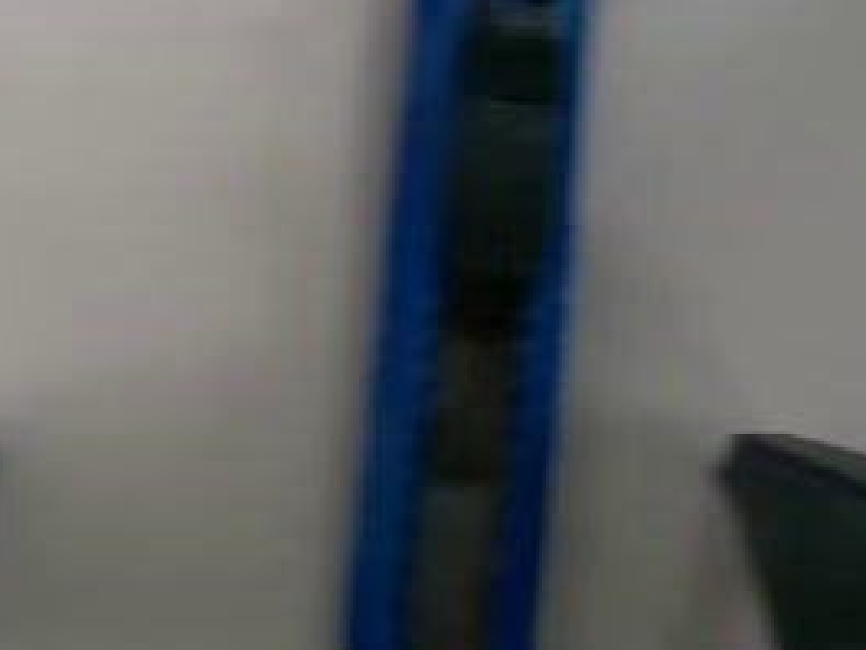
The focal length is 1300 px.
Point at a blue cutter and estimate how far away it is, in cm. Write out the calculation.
Position in the image: (446, 576)
Edge pixels: (375, 369), (557, 388)
Span in the image = √((557 − 375)² + (388 − 369)²) = 183 px
True span ≈ 1.4 cm
Depth = focal length × true span ÷ span in the image = 1300 × 1.4 ÷ 183 = 9.9 cm
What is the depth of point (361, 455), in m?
0.101
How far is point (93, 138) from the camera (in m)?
0.103
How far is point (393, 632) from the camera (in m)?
0.096
